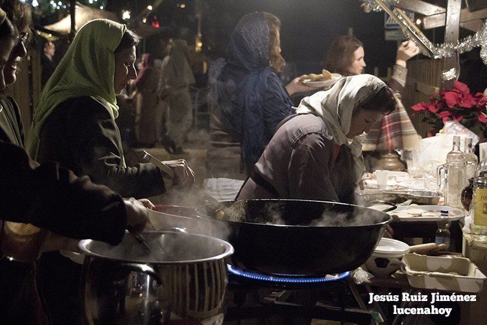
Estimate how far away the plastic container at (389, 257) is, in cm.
243.9
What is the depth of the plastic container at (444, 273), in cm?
242.6
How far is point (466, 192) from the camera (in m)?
3.584
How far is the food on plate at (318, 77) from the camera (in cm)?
486.7
